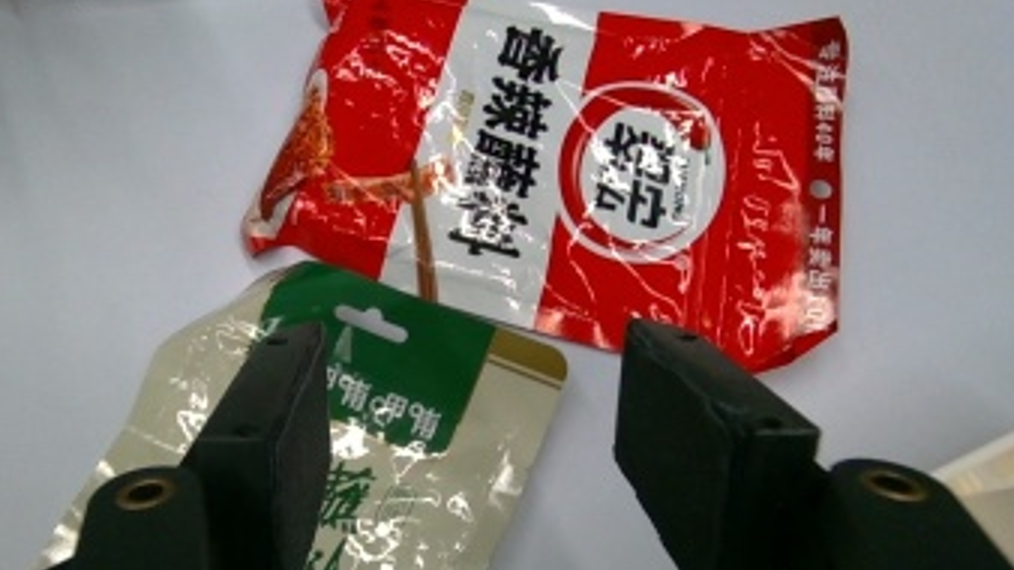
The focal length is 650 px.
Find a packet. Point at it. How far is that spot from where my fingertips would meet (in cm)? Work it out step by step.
Where the fingertips would meet: pixel (470, 362), depth ≈ 11.2 cm
Packet: pixel (553, 166), depth ≈ 25.7 cm
Forward = object depth - fingertip depth = 25.7 - 11.2 = 14.5 cm
Right of the fingertips ≈ 4.4 cm
Down from the fingertips ≈ -6.9 cm
Distance = √(forward² + right² + down²) = √(14.5² + 4.4² + (-6.9)²) = 16.6 cm
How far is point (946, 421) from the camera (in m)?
0.220
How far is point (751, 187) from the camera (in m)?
0.248
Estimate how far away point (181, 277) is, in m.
0.244
